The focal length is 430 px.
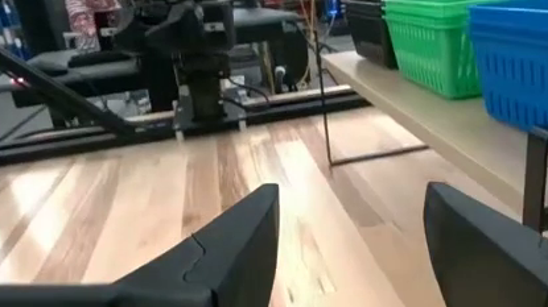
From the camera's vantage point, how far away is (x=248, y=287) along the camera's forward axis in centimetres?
7.6

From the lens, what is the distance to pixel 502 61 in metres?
0.228

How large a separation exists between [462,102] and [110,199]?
0.449 m

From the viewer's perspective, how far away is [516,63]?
217 mm

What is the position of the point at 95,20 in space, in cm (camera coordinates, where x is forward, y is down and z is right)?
(57.0, -17.5, -23.2)

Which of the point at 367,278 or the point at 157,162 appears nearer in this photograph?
the point at 367,278

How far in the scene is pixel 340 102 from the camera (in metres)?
0.796

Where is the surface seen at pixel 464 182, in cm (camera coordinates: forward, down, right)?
(48.5, 3.4, 22.2)

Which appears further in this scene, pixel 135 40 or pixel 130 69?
pixel 130 69

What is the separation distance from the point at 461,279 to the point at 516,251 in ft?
0.062

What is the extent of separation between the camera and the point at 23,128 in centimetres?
87.2

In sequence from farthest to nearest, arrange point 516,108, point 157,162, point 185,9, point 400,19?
point 157,162 → point 185,9 → point 400,19 → point 516,108

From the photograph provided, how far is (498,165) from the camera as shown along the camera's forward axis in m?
0.205

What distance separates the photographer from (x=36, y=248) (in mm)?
482

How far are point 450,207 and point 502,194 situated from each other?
0.128 meters

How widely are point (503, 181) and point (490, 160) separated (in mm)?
23

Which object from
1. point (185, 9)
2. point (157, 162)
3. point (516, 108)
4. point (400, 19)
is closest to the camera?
point (516, 108)

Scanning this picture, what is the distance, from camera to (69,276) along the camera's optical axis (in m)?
0.426

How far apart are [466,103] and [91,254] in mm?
384

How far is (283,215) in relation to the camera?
47.2cm

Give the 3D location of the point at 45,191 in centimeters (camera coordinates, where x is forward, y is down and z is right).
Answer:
(62.0, 5.1, -31.3)

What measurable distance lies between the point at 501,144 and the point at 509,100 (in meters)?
0.030

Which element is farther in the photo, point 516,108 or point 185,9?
point 185,9
